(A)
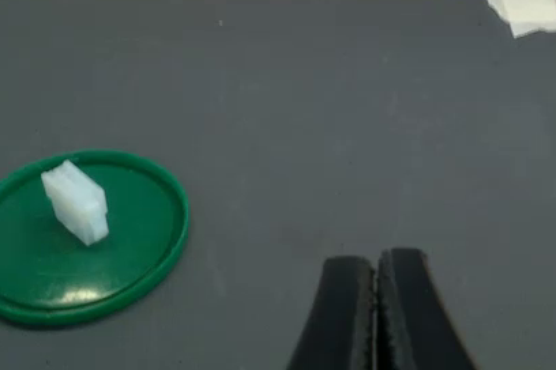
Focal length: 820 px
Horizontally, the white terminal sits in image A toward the left.
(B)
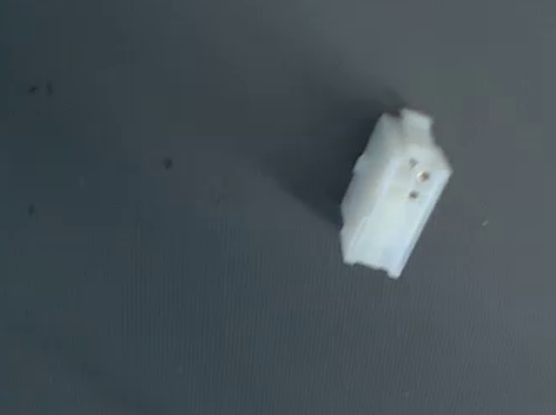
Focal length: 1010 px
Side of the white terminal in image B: right.
